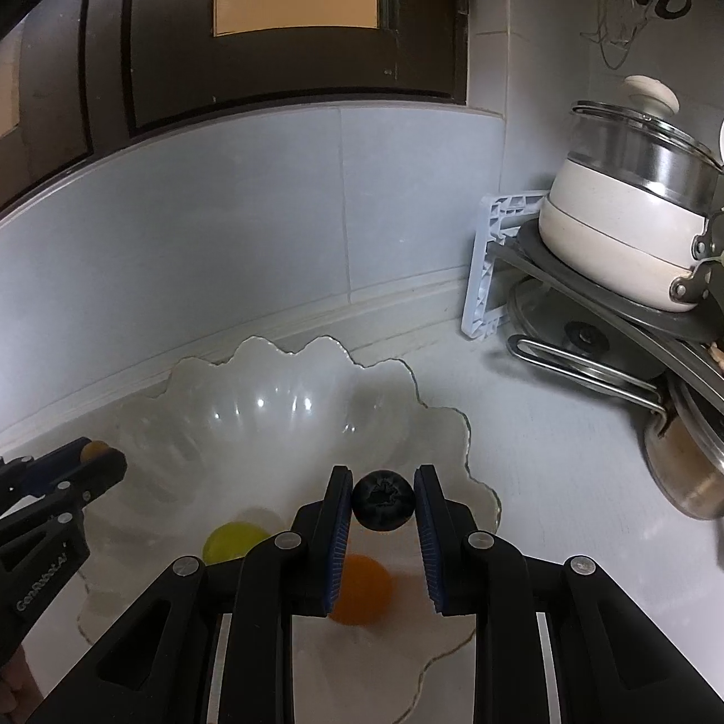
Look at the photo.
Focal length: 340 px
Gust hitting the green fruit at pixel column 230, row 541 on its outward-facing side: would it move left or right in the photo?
Right.
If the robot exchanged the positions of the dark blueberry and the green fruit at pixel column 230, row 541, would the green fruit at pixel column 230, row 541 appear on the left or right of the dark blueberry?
Right.
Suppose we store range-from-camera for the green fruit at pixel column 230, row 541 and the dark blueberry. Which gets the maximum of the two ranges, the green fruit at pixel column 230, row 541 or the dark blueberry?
The green fruit.
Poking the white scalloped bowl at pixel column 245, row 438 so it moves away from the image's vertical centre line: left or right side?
Right.
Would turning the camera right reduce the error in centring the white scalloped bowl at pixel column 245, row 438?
No.
